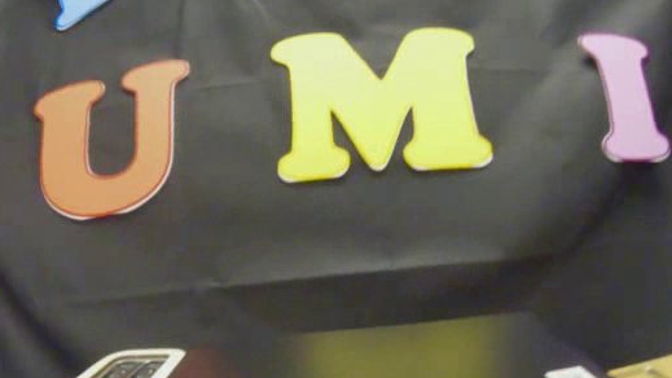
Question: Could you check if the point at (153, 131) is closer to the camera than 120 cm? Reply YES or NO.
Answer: YES.

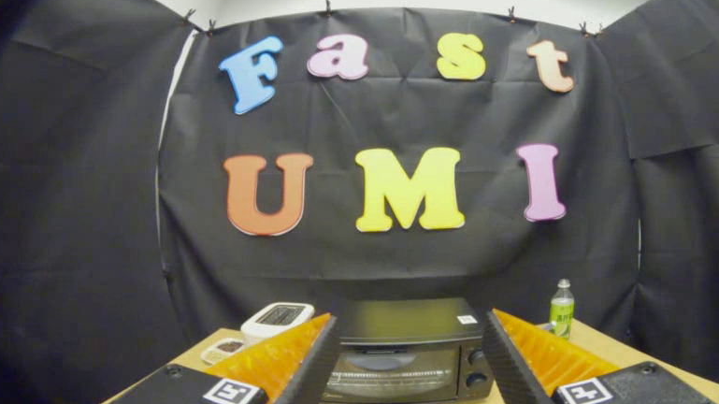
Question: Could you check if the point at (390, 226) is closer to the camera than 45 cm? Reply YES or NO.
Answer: NO.

